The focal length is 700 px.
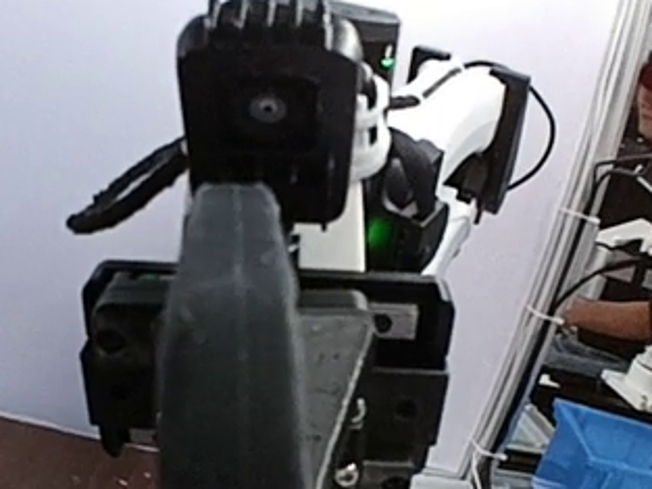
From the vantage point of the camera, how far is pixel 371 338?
0.171 m

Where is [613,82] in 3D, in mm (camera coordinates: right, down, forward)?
(310, -174, 699)

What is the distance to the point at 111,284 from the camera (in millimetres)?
188

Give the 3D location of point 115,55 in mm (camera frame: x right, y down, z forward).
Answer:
(-194, -181, 624)

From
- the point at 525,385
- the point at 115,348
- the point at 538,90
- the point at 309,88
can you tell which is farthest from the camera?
the point at 525,385

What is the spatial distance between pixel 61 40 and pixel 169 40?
104 mm

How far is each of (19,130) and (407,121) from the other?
0.412m

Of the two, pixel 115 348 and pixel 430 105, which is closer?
pixel 115 348

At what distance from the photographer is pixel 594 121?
713 millimetres

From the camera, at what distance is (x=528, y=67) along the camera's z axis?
696mm

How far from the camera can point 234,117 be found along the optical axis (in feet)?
0.483

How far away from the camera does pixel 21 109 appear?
619mm

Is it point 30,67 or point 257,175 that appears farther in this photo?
point 30,67

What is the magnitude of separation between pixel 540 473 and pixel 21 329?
0.616 meters

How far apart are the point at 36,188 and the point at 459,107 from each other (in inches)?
16.41

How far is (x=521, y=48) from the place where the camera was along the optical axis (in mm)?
690

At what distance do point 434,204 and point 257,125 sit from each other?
0.189 meters

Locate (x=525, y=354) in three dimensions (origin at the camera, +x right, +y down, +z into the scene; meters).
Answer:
(0.224, 0.119, 0.754)

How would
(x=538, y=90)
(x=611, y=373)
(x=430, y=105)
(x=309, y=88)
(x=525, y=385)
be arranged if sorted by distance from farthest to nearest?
(x=611, y=373) → (x=525, y=385) → (x=538, y=90) → (x=430, y=105) → (x=309, y=88)

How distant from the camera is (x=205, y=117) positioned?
14.7 centimetres

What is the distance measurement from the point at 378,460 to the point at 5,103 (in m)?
0.562

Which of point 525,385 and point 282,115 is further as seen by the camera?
point 525,385

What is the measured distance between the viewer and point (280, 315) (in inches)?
2.25
